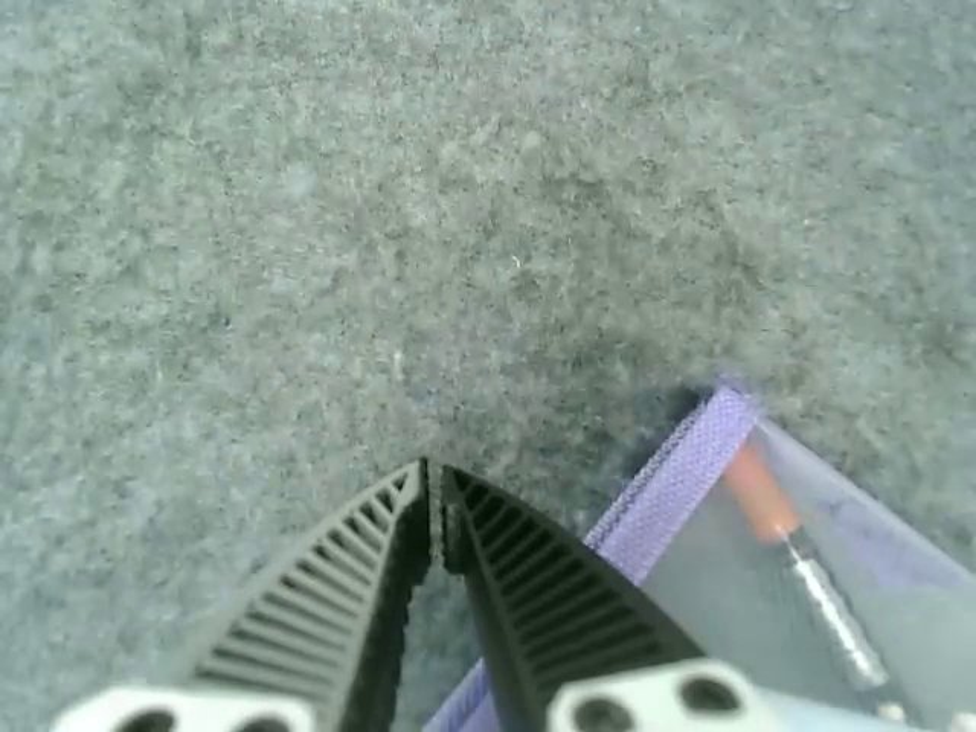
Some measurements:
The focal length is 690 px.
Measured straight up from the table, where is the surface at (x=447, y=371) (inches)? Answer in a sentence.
It's 0.0 inches up.
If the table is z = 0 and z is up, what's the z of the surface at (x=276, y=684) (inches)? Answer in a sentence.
Its height is 2.8 inches.
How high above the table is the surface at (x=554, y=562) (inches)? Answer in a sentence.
It's 2.1 inches up.
